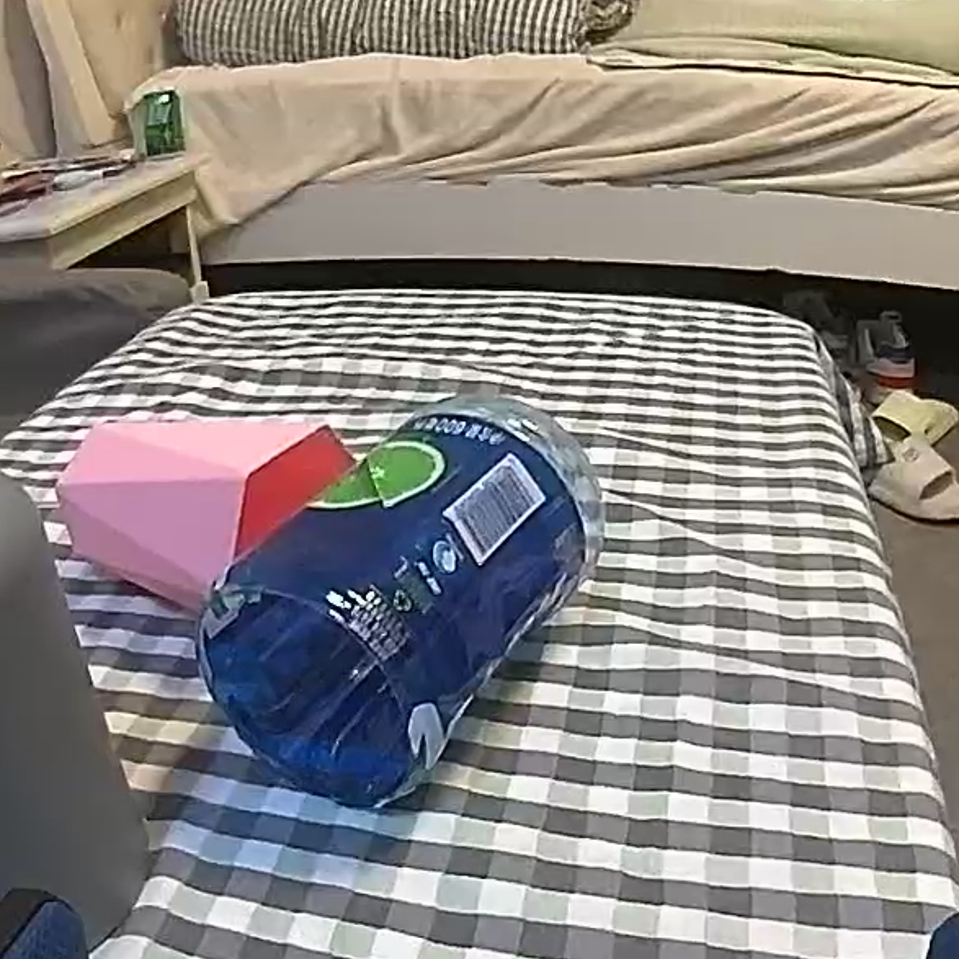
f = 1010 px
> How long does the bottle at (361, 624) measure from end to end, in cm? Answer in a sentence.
The real-world length of the bottle at (361, 624) comes to approximately 11.9 centimeters.
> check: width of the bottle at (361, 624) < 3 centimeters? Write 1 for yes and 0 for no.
0
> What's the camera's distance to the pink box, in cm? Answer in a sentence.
Seen from the camera, the pink box lies at a depth of 28.5 centimeters.
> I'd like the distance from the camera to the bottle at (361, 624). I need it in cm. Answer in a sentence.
The camera's distance to the bottle at (361, 624) comes out to 21.2 centimeters.
